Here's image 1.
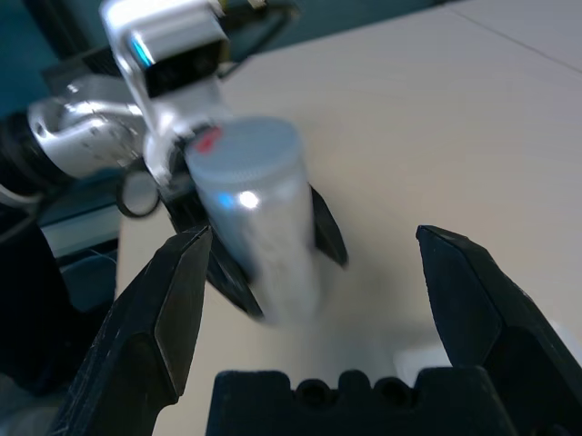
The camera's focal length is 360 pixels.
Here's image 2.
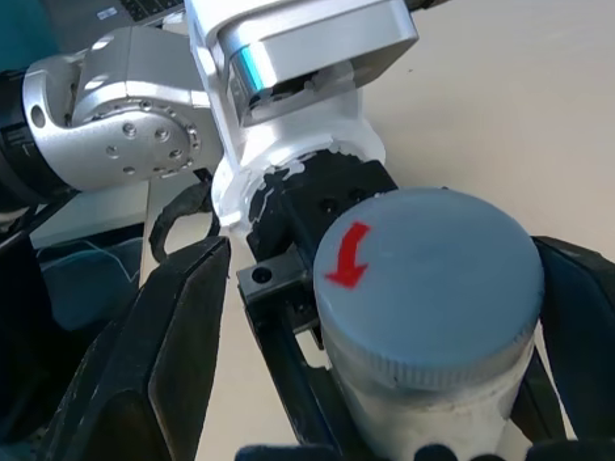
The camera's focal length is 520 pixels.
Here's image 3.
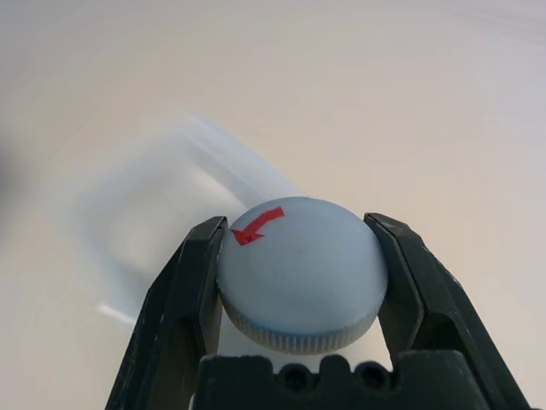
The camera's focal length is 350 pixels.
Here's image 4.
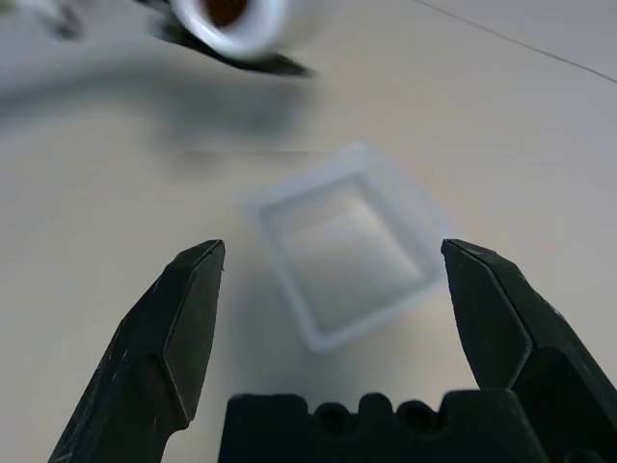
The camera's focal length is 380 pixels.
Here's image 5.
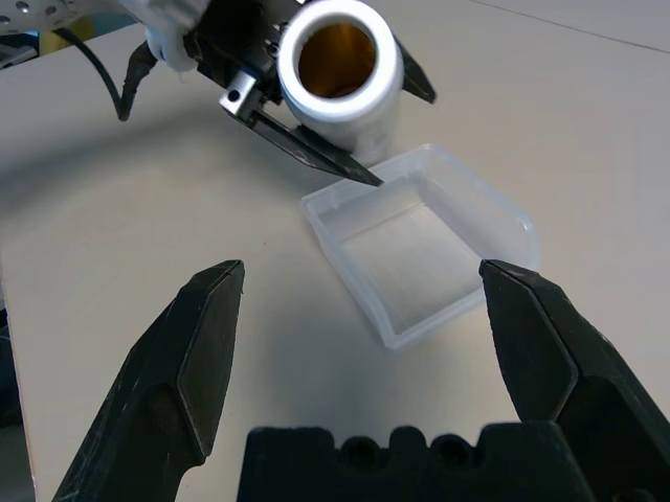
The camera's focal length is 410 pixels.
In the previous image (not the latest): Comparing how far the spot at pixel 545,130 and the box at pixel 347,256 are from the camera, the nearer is the box at pixel 347,256.
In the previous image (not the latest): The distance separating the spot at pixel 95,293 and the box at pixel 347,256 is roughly 0.17 meters.
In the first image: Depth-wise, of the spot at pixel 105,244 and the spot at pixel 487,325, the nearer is the spot at pixel 487,325.
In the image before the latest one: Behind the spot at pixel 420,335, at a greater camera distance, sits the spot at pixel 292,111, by 0.17 meters.
